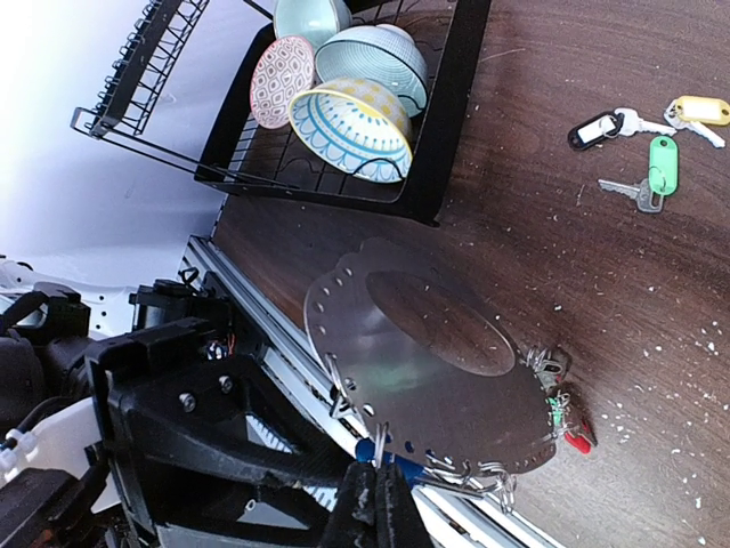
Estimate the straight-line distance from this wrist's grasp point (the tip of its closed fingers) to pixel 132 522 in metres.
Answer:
0.120

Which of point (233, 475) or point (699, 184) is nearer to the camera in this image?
point (233, 475)

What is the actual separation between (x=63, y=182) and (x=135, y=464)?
0.545m

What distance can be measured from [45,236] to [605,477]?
74.4 centimetres

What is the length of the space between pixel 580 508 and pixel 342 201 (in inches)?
12.47

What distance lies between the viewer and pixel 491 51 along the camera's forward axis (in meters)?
0.326

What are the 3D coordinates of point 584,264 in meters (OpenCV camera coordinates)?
(0.157, -0.005, 0.256)

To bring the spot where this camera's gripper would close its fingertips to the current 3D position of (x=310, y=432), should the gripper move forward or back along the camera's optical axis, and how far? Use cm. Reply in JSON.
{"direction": "forward", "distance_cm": 3.6}

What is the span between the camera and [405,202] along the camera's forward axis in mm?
278

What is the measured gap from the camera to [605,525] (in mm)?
207

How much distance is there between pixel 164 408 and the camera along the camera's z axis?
11.0 centimetres

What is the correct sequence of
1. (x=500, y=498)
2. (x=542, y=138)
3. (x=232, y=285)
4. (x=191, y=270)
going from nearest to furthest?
(x=500, y=498)
(x=542, y=138)
(x=232, y=285)
(x=191, y=270)

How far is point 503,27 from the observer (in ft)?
1.051

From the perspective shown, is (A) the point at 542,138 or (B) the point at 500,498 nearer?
(B) the point at 500,498

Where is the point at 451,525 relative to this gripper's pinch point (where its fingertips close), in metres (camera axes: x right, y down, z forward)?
(0.069, 0.167, 0.191)

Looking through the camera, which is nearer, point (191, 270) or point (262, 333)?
point (262, 333)

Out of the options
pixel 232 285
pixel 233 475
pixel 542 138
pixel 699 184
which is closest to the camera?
pixel 233 475

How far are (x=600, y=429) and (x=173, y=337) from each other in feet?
0.897

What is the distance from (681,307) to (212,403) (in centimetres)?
28.3

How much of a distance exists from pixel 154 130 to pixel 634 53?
0.622 m

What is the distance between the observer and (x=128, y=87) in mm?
266

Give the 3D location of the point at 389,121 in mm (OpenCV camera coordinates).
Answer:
(14, -111, 274)

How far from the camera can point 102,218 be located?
20.30 inches

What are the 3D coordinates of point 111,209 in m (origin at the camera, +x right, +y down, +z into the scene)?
(-0.414, -0.098, 0.521)

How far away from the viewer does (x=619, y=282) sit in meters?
0.237

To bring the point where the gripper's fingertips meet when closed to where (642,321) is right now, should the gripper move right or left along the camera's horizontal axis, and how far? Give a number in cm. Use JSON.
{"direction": "right", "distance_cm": 18.8}

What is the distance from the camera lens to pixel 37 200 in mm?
425
